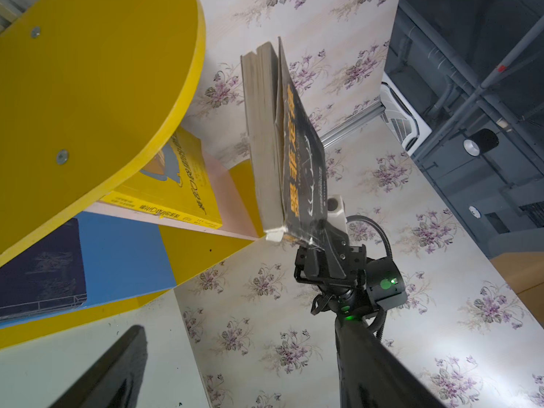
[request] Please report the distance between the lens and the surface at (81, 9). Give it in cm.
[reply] 18.3
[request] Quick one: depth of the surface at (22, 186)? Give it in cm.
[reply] 16.5
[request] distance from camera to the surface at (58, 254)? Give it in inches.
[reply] 13.6
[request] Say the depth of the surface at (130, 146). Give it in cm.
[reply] 15.0
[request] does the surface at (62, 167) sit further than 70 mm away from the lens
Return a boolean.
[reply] True
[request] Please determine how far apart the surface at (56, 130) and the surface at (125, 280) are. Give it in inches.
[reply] 16.5
